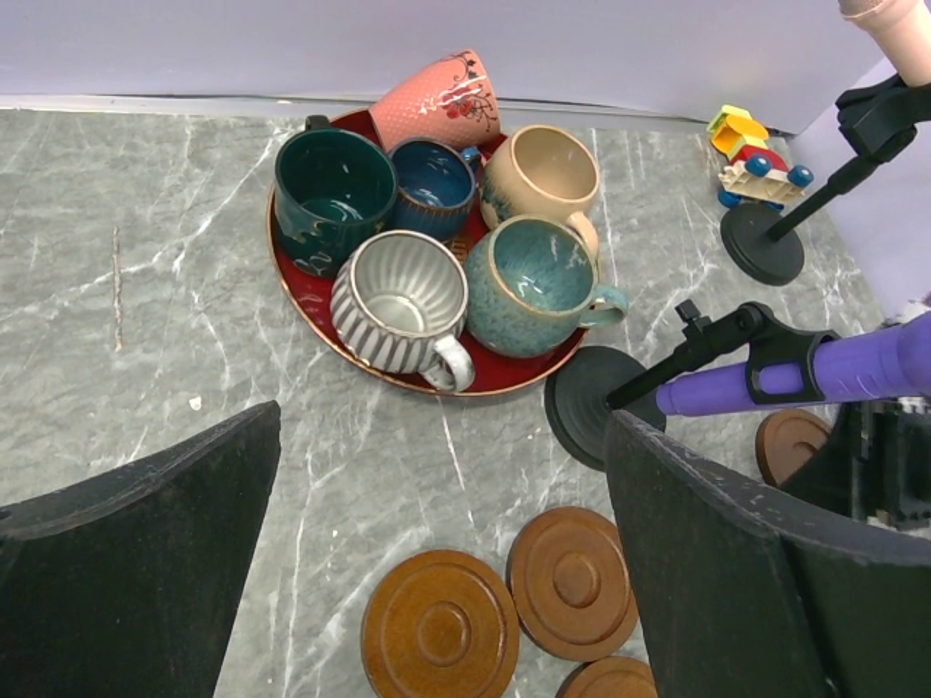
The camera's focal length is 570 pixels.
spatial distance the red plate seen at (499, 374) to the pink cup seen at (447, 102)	23.6 centimetres
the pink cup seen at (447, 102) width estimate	6.5 centimetres
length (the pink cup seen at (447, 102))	10.5 centimetres
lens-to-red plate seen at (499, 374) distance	47.8 centimetres
